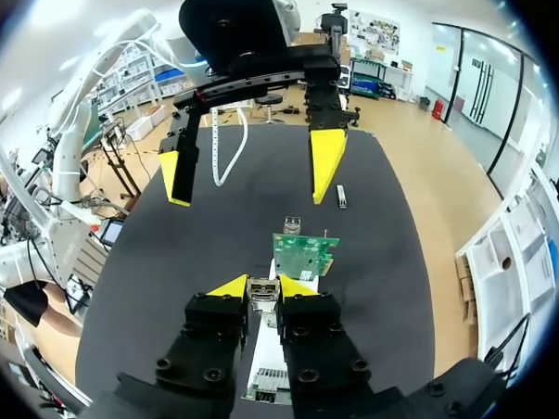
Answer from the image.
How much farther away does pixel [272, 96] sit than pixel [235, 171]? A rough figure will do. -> 140cm.
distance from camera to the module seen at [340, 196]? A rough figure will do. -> Depth: 41cm.
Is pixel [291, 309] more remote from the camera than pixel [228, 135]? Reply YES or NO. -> NO
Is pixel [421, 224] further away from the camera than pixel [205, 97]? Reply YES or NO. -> YES
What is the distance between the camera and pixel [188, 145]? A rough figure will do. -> The depth is 13cm.
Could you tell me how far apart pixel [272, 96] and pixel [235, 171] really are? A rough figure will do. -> Around 180cm, point to point.
